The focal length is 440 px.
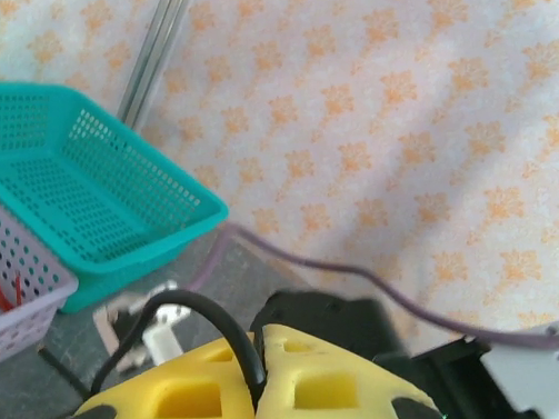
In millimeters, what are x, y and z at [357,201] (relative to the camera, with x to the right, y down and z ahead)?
(124, -13, 710)

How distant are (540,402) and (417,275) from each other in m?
0.48

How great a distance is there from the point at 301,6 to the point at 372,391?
69.3 centimetres

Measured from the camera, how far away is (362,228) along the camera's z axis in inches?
28.23

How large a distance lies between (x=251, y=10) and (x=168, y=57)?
0.603 feet

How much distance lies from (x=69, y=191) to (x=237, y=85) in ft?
1.06

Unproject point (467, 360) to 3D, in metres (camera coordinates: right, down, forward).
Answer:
(0.105, 0.084, 0.252)

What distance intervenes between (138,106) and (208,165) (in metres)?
0.18

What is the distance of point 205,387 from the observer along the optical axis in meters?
0.07

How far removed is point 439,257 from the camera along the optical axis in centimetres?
68.0

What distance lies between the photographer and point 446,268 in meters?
0.68

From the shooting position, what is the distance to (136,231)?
2.055ft

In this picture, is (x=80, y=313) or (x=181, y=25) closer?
(x=80, y=313)

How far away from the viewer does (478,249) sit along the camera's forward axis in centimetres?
65.6

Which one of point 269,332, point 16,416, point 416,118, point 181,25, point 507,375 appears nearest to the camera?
point 269,332

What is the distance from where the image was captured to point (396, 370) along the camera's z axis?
0.601ft

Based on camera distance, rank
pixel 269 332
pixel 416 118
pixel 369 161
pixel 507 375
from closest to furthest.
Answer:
pixel 269 332
pixel 507 375
pixel 416 118
pixel 369 161

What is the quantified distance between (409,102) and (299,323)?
52.2 centimetres

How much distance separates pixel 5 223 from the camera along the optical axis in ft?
1.36

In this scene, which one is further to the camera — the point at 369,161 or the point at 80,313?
the point at 369,161

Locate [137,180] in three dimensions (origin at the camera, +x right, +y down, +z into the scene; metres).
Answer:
(-0.210, -0.043, 0.636)

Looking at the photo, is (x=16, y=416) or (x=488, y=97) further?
(x=488, y=97)

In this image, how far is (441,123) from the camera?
0.63 meters
